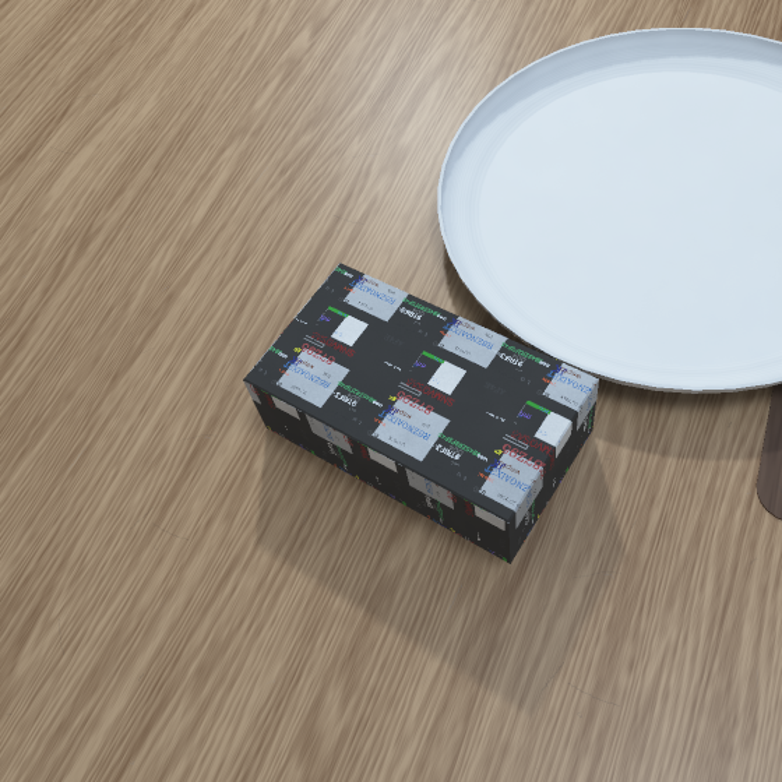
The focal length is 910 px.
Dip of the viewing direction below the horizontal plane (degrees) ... 57°
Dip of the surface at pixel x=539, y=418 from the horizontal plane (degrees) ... 0°
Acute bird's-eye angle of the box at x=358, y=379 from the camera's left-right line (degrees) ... 34°
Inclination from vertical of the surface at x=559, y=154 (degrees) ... 90°
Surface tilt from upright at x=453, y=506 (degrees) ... 0°
